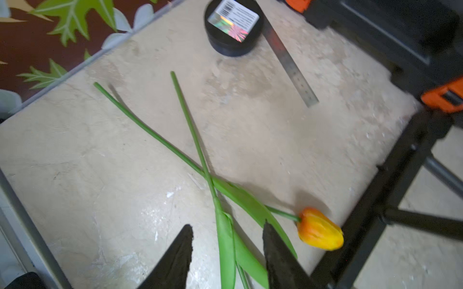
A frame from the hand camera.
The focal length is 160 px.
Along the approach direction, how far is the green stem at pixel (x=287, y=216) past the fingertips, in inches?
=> 2.7 in
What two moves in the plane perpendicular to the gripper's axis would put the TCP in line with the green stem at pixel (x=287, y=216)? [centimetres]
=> 6.6 cm to the right, then 6.9 cm down
